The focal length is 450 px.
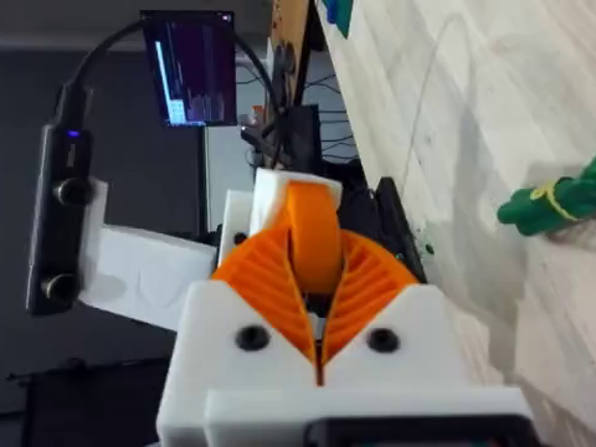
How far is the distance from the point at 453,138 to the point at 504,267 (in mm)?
115

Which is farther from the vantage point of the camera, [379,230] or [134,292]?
[379,230]

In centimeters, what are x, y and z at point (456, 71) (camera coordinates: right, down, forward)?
(12.5, -12.0, 35.4)

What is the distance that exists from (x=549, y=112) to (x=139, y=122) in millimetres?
3096

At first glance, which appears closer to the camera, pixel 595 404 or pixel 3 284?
pixel 595 404

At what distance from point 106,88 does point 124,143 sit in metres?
0.507

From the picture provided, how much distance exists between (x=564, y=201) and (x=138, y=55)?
3.620 metres

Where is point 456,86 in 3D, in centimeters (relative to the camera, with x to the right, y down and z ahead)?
(12.5, -10.9, 35.6)

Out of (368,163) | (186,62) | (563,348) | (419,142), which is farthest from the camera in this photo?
(186,62)

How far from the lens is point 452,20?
1.161 ft

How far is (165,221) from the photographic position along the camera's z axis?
270.4cm

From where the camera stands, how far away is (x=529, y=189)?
256 mm

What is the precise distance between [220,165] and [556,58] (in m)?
2.790

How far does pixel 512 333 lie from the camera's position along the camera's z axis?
30.5 centimetres

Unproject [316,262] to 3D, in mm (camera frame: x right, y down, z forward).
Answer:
(6, 13, 148)

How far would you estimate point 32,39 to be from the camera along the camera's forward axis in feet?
9.982

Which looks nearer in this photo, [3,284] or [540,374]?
[540,374]

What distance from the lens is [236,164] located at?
2974mm

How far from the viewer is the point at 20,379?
70.78 inches

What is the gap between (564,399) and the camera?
0.260 meters

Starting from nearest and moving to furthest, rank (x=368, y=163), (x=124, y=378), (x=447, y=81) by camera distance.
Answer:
(x=447, y=81) → (x=368, y=163) → (x=124, y=378)

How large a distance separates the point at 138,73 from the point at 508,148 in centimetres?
339.5

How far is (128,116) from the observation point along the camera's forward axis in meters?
3.050
